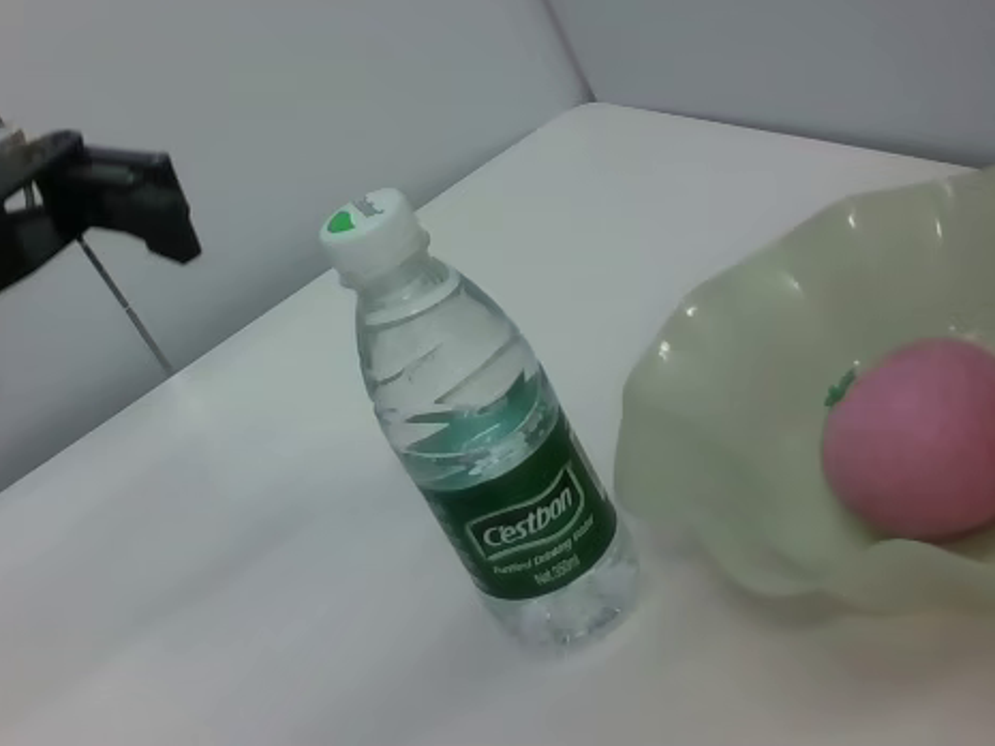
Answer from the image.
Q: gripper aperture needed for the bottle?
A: 5.7 cm
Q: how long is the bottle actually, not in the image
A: 18.2 cm
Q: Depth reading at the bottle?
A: 43.0 cm
